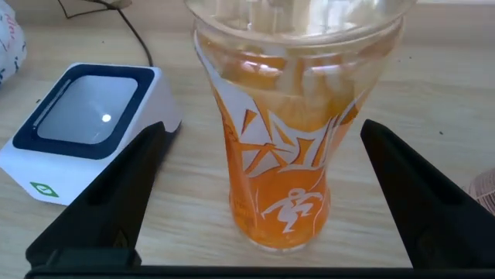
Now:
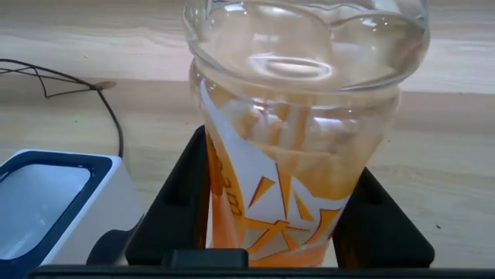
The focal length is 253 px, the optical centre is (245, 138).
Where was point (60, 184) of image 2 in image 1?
[114, 91]
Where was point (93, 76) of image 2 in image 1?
out of view
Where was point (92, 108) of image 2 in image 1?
[114, 27]
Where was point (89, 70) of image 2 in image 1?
out of view
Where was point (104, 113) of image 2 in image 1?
[127, 33]
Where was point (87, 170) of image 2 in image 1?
[134, 80]
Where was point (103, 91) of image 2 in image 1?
[122, 11]
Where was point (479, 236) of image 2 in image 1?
[475, 140]
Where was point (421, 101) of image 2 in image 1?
[452, 15]
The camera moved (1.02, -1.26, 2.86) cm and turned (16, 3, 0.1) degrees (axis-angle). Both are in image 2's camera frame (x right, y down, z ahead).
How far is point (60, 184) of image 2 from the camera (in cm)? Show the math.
In image 1: (114, 91)
Lens distortion: small
With the camera's turn undone = (114, 91) rotated by (-16, -3, -0.1) degrees = (98, 162)
Shift in x = 98 - 60 = 38 px
Pixels from centre = 98 - 245 = -147 px
Depth = (focal length * move right - pixels from centre * move ahead) / shift = (253 * 1.02 - (-147) * 2.86) / 38 = (258.06 - (-420.42)) / 38 = 678.48 / 38 = 17.9 cm
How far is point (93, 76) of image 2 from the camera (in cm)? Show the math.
In image 1: out of view, so can't triangulate
Depth by eye ~ 50.8 cm
